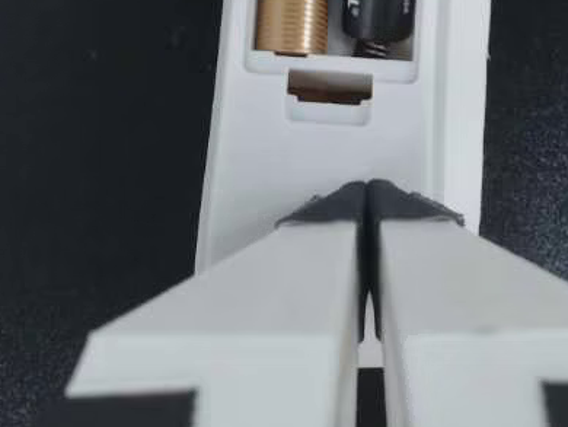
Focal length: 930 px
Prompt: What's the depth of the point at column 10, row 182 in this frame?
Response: 0.199 metres

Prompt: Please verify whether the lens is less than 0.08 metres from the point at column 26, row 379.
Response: no

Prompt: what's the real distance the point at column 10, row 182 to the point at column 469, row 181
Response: 0.095 metres

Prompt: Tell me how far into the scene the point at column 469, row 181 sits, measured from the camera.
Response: 0.185 metres

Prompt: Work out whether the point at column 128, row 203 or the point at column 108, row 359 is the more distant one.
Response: the point at column 128, row 203

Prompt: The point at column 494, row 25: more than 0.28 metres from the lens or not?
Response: no

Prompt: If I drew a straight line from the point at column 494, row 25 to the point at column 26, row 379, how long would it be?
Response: 0.120 metres

